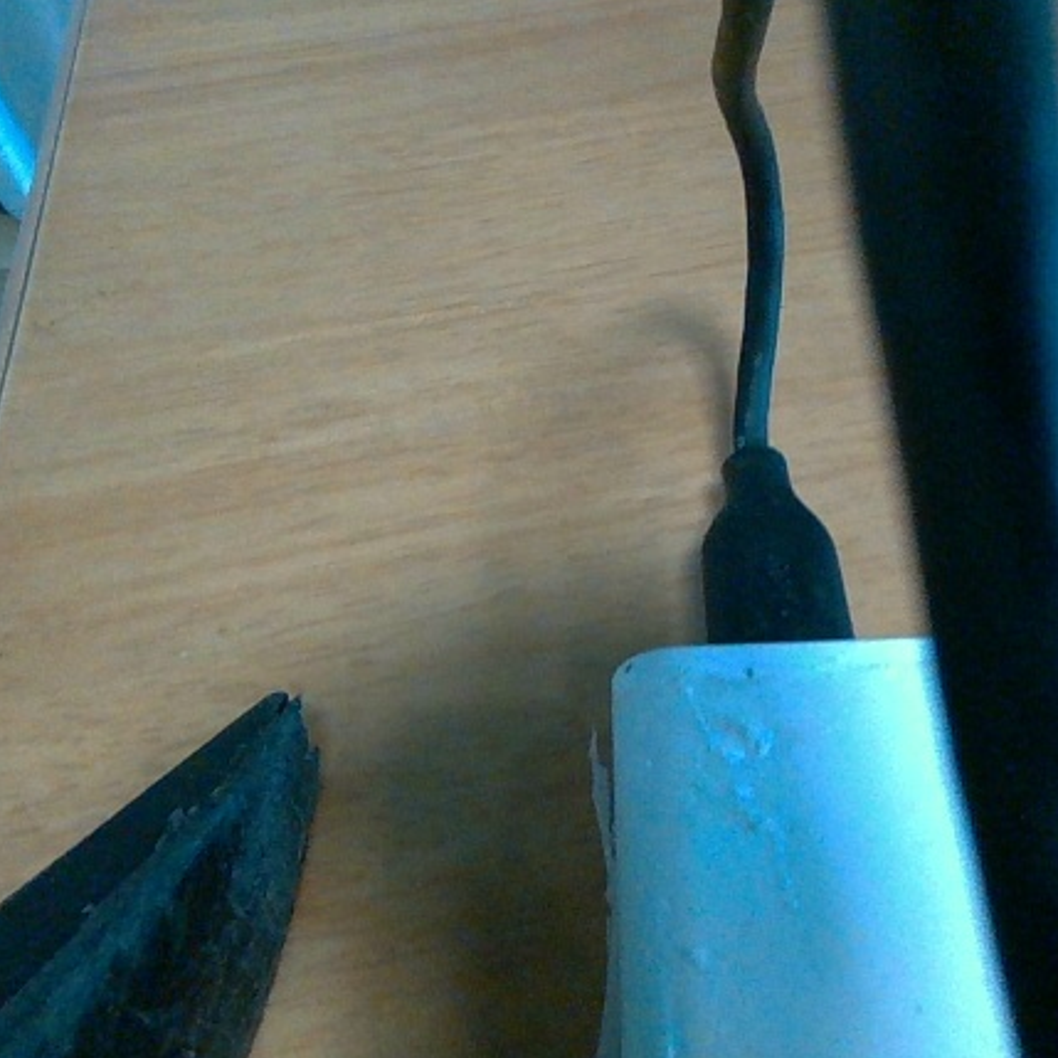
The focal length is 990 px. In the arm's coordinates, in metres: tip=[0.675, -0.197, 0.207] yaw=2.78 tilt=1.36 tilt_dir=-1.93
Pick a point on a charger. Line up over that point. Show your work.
Charger: pixel (807, 893)
Spot straight below the gripper: (691, 746)
Error right in the image ≈ 0.008 m
Error up in the image ≈ -0.022 m
Image right, in the arm's axes = (cos(yaw), sin(yaw)) = (cos(2.78), sin(2.78)) = (-0.935, 0.354)
Image up, in the arm's axes = (-sin(yaw), cos(yaw)) = (-0.354, -0.935)
Move = error right × image right + error up × image up = 0.008 × (-0.935, 0.354) + (-0.022) × (-0.354, -0.935) = (0.000, 0.023) m
New position = tip + move = (0.675, -0.197) + (0.000, 0.023) = (0.675, -0.174) m
Length of the move = √(0.000² + 0.023²) = 0.023 m
Lined up to begin with (within 0.02 m)? 0.023 ≥ 0.02, so no
